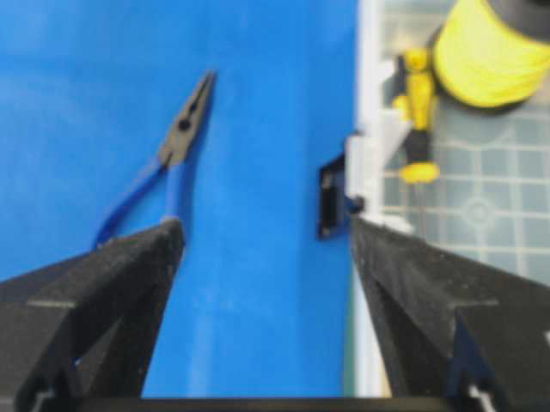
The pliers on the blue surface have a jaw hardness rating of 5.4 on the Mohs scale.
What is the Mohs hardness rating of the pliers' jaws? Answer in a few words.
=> 5.4 on the Mohs scale
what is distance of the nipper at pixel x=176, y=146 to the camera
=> Around 0.368 metres.
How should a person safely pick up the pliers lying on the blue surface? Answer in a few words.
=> By the handles, away from the jaws.
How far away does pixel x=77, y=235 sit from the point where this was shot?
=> 0.359 metres from the camera.
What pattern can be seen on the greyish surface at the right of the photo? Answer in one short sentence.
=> It has a grid of pale lines.
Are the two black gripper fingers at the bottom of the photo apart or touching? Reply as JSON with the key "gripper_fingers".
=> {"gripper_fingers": "apart"}
